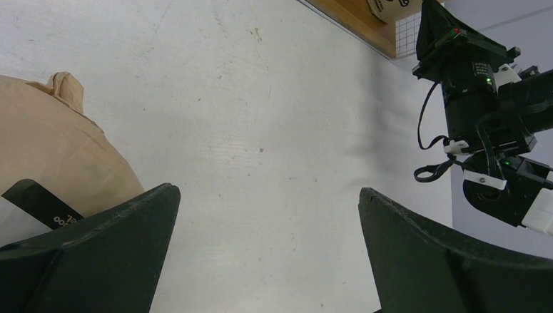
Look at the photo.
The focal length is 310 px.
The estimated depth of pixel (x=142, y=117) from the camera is 0.251m.
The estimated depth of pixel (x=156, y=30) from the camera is 0.263m.
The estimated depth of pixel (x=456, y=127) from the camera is 0.351m.
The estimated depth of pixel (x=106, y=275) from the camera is 0.089m.
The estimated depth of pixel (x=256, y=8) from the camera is 0.342m.
